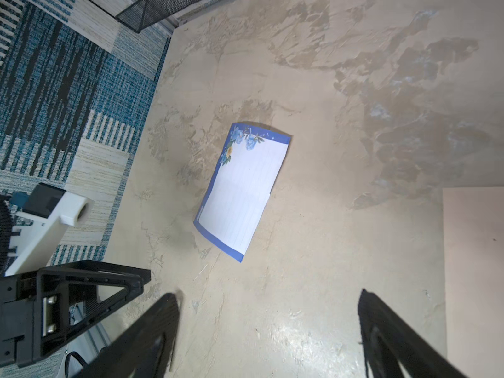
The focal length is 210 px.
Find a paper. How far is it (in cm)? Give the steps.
Position in the image: (254, 150)
Endpoints: (217, 246), (263, 128)
Span in the image = √((263 - 217)² + (246 - 128)²) = 127 px
True span ≈ 17.3 cm
Distance from the camera = focal length × true span / span in the image = 210 × 17.3 / 127 = 28.6 cm
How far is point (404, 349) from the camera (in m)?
0.066
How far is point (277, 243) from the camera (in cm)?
26.1
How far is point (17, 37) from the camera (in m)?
0.423
